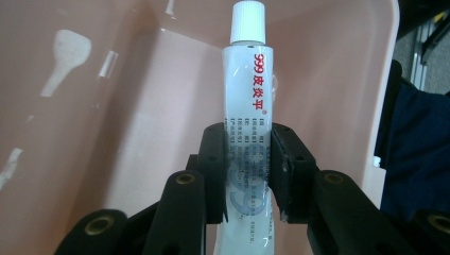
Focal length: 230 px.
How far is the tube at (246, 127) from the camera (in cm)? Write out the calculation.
Physical size ≈ 2.0 cm
Edges: (224, 127), (271, 127)
Apparent size = 271 - 224 = 47 px
Depth = focal length × physical size / apparent size = 230 × 2.0 / 47 = 9.8 cm
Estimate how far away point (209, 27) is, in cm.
19.5
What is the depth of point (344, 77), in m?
0.131
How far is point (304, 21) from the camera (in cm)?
15.3
